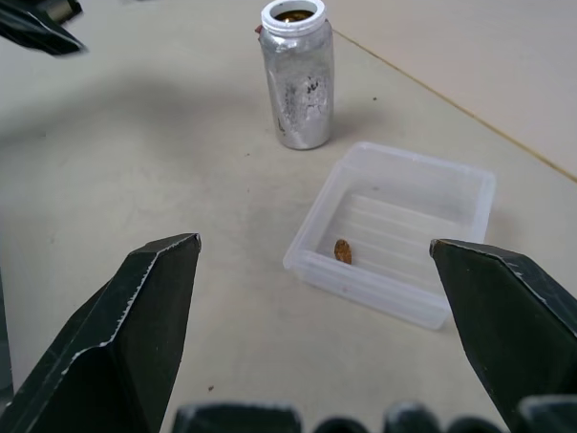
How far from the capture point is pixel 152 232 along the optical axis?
0.280 meters

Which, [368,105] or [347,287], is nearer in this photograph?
[347,287]

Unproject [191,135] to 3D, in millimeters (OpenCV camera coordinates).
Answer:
(-89, -74, 343)

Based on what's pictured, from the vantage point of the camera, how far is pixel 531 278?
0.069 meters

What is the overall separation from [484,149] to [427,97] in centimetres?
7.8

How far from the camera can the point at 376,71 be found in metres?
0.374

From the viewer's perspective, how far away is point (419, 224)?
0.848ft

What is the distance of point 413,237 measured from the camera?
25.3 cm

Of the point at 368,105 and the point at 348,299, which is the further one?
the point at 368,105

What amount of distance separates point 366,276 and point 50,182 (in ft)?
0.929

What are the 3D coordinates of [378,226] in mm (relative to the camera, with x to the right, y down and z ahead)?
(62, 7, 261)

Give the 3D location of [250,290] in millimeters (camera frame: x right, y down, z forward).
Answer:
(-24, 47, 242)

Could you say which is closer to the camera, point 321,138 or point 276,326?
point 276,326

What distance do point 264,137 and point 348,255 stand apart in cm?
14.5

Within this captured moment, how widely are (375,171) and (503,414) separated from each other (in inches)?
9.07

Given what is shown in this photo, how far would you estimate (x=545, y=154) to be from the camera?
0.284m

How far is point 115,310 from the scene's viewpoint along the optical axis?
0.062 meters

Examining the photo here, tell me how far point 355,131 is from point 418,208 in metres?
0.095

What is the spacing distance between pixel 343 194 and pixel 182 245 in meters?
0.206

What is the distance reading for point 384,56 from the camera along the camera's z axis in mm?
387

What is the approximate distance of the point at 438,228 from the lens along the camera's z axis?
254 mm
